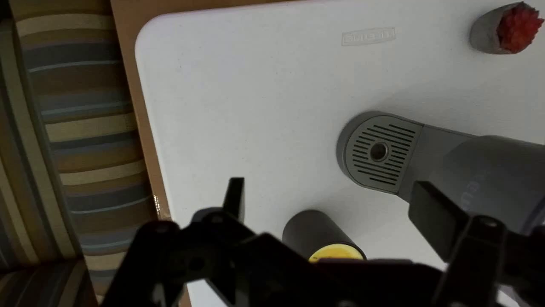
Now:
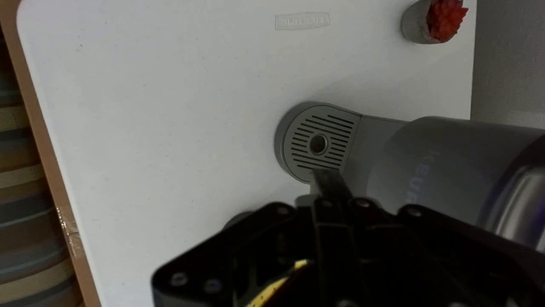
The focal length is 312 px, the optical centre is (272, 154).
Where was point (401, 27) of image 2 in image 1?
[470, 38]
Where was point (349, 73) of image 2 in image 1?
[413, 84]
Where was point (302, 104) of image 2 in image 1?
[365, 113]
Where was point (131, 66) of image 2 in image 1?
[218, 82]
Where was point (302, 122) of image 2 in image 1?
[364, 130]
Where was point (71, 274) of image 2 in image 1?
hidden
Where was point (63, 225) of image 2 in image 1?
[158, 211]
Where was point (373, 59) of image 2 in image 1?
[438, 70]
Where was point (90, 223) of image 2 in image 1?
[181, 211]
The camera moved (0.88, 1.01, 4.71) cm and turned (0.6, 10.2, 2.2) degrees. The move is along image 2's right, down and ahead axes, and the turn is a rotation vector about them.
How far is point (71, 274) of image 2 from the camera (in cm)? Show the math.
In image 1: hidden, so can't triangulate
Depth ≈ 43.1 cm
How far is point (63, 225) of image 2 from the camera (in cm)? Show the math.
In image 1: (158, 211)
Lens distortion: small
With the camera's turn undone = (158, 211) rotated by (-0.6, -10.2, -2.2) degrees = (92, 225)
Disparity in x = 92 - 63 = 29 px
Pixels from centre = 92 - 272 = -180 px
Depth = (focal length × move right - pixels from centre × move ahead) / disparity = (312 × 0.88 - (-180) × 4.71) / 29 = (274.56 - (-847.8)) / 29 = 1122.36 / 29 = 38.7 cm
